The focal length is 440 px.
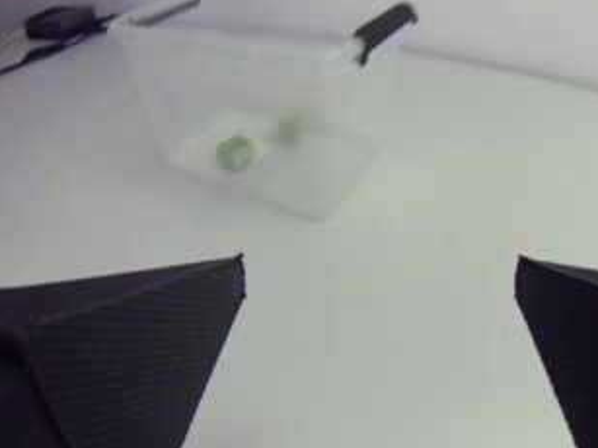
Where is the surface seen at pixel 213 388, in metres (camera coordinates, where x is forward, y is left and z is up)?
(0.312, 0.067, -0.123)

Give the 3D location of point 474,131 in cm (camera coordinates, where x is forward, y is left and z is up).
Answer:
(52.1, -22.1, 11.5)

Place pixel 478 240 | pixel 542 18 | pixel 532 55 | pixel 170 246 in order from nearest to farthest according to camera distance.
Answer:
pixel 478 240
pixel 170 246
pixel 542 18
pixel 532 55

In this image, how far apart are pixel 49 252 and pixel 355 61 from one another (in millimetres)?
367

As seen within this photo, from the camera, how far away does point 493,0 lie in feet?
1.91

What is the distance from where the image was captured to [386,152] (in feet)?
1.65

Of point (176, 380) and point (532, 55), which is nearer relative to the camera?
point (176, 380)

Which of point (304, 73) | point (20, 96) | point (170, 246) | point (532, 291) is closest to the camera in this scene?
point (532, 291)

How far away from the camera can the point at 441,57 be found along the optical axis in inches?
27.35

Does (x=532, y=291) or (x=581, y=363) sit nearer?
(x=581, y=363)

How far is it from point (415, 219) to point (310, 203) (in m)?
0.10

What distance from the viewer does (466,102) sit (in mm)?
578

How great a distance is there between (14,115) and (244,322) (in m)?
0.63

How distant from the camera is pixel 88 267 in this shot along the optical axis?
0.41 m

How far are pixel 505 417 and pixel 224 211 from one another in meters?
0.32

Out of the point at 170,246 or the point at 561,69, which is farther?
the point at 561,69

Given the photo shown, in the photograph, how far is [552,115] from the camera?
1.756 ft

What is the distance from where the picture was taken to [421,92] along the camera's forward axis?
607mm

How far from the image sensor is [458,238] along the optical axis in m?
0.39

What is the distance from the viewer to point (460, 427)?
0.879ft

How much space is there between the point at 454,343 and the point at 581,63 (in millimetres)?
545

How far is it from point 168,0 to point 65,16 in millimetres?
715

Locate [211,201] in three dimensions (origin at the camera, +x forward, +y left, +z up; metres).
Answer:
(0.464, 0.093, 0.022)
